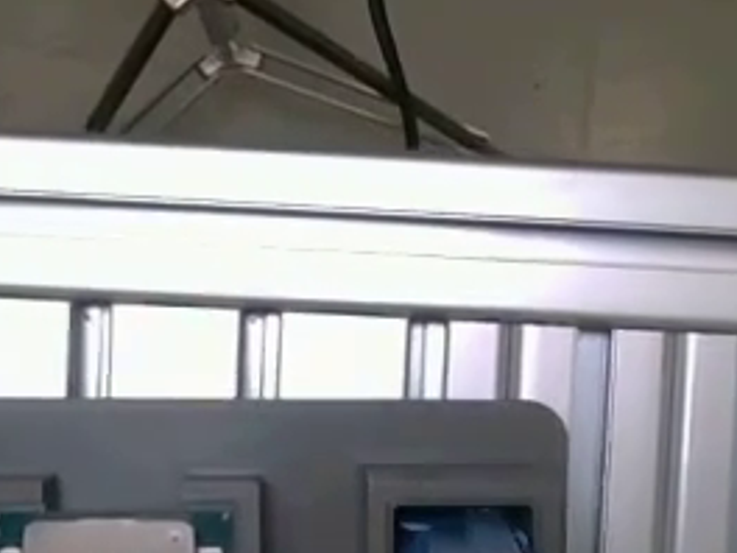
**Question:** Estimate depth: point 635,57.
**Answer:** 113.0 cm or so.

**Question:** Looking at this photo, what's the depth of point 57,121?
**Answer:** 108.9 cm.

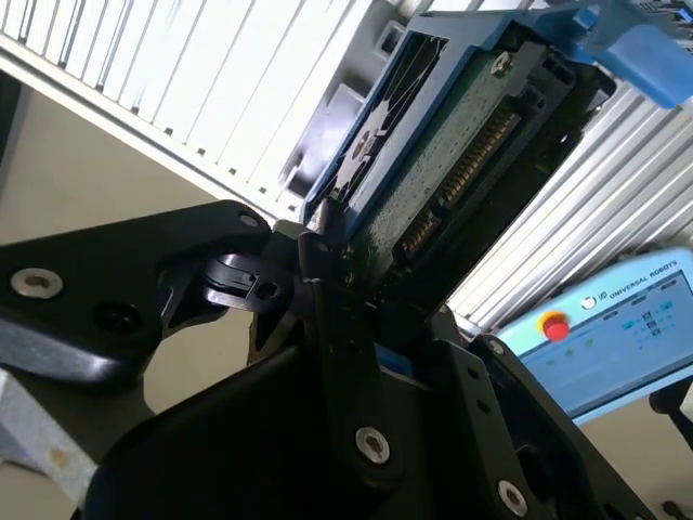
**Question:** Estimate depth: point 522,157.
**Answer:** 9.8 cm or so.

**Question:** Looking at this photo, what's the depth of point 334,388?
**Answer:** 7.5 cm.

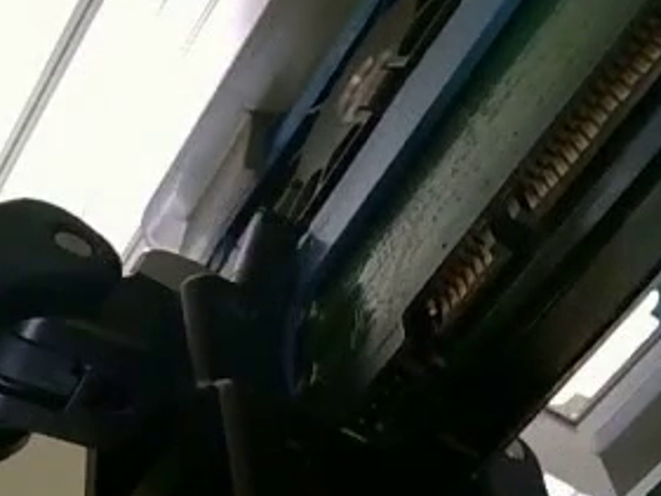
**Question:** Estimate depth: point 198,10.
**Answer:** 23.1 cm or so.

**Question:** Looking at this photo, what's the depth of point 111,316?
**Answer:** 11.1 cm.

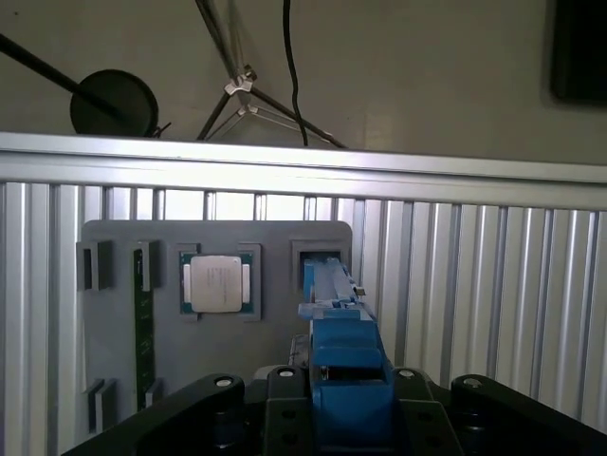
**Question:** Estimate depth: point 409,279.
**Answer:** 31.2 cm or so.

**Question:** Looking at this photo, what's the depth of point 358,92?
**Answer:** 112.6 cm.

